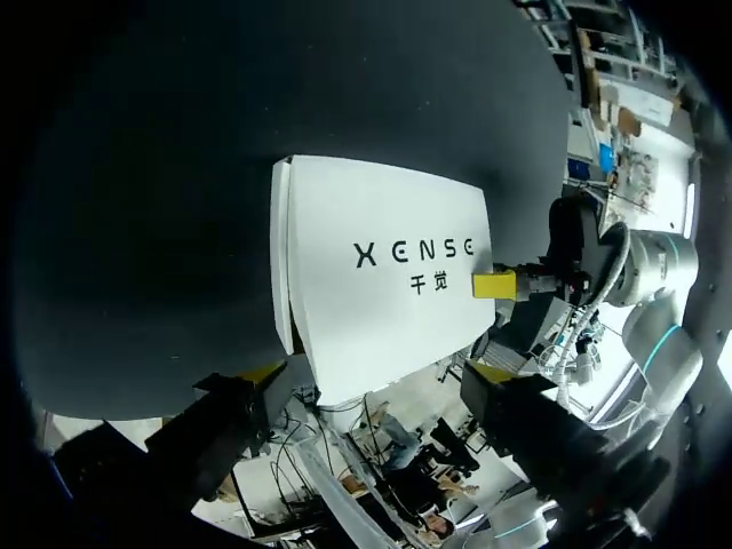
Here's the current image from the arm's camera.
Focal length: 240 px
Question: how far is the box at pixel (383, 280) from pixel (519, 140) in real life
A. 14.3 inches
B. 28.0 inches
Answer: A

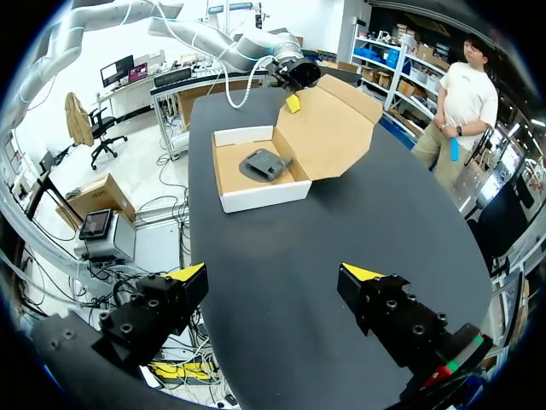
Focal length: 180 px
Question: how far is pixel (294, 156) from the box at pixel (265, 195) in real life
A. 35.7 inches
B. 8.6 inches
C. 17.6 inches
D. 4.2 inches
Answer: D

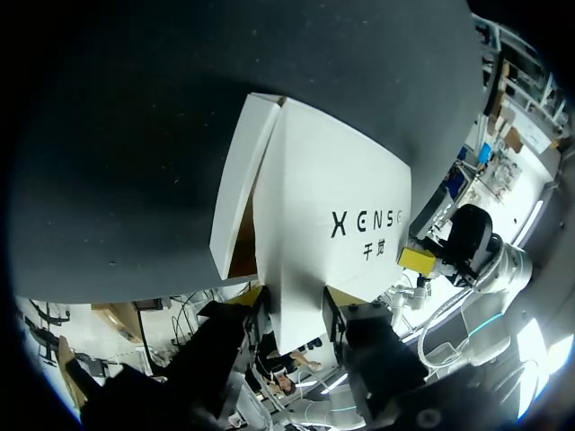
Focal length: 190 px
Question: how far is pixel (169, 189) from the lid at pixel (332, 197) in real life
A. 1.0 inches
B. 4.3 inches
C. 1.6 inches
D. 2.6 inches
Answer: B

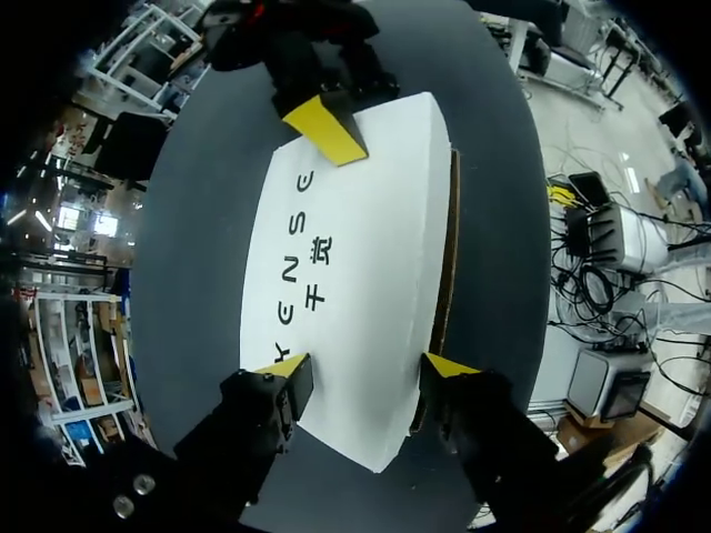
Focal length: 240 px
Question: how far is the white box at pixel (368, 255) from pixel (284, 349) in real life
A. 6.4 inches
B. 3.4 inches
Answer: B

